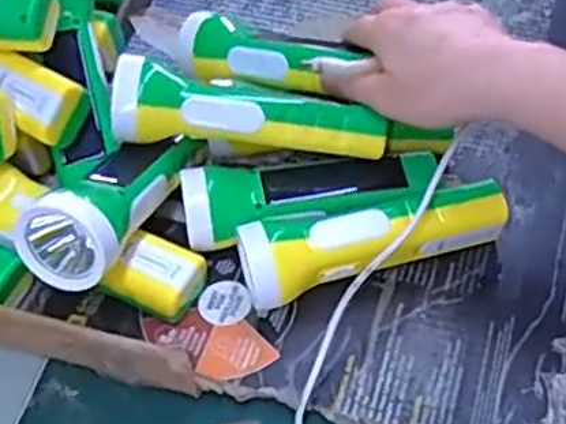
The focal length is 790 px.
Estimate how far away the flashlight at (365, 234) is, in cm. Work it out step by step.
Edge pixels: (243, 275), (504, 193)
Real size: about 17.0 cm
Size in pixels = sqrt((504 - 243)^2 + (275 - 193)^2) = 274 px
Distance from the camera = focal length * real size / size in pixels = 790 * 17.0 / 274 = 49.0 cm
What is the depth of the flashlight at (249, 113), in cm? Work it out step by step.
Edge pixels: (110, 102), (386, 120)
Real size: about 17.0 cm
Size in pixels = sqrt((386 - 110)^2 + (120 - 102)^2) = 277 px
Distance from the camera = focal length * real size / size in pixels = 790 * 17.0 / 277 = 48.5 cm
